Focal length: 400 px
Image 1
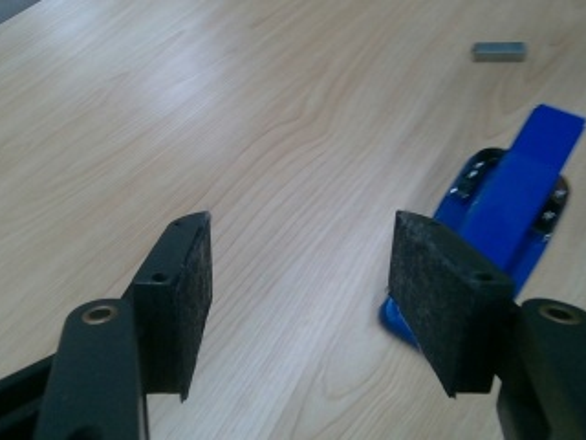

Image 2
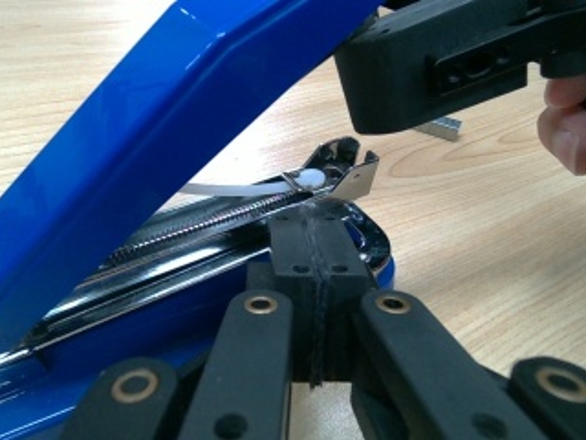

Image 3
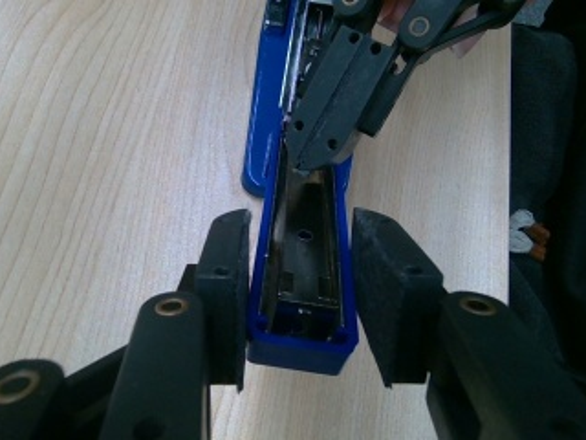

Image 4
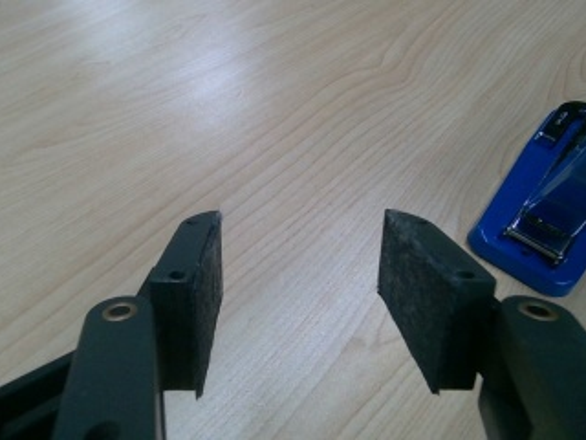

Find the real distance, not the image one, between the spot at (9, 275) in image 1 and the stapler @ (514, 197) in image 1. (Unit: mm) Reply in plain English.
It comes to 277 millimetres.

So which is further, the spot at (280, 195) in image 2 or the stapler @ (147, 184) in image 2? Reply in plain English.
Farther: the spot at (280, 195) in image 2

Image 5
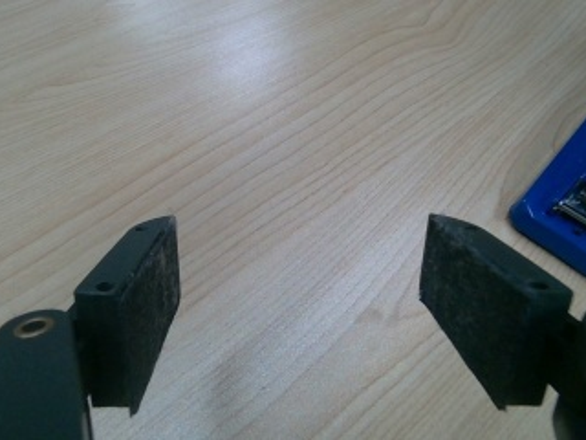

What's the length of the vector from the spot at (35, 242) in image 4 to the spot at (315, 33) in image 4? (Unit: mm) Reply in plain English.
I'd say 257 millimetres.

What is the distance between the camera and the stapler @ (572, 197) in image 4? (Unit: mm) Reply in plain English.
166 millimetres, roughly.

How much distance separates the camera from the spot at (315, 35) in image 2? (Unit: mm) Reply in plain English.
It's 76 millimetres away.

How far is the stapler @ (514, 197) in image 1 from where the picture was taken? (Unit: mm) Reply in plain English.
Its depth is about 185 millimetres.

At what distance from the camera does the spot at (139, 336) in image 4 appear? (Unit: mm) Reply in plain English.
I'd say 61 millimetres.

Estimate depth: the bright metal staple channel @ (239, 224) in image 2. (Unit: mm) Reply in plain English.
Looks like 96 millimetres.

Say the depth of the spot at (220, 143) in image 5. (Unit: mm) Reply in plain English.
207 millimetres from the camera.

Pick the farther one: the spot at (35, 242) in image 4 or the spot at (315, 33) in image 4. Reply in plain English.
Farther: the spot at (315, 33) in image 4

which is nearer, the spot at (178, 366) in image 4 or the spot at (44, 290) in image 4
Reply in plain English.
The spot at (178, 366) in image 4 is nearer the lens.

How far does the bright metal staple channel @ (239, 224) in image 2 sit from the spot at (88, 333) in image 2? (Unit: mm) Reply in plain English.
~40 millimetres

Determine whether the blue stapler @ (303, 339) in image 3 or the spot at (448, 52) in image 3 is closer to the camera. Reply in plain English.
The blue stapler @ (303, 339) in image 3, by the look of it.

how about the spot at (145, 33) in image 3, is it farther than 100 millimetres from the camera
Yes

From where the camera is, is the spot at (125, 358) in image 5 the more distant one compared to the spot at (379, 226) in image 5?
No

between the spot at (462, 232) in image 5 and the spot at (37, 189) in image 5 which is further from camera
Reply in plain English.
The spot at (37, 189) in image 5 is deeper.

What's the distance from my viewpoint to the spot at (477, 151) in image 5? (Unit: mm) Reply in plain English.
It's 209 millimetres away.

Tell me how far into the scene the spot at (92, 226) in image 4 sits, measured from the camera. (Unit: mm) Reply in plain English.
It's 207 millimetres away.

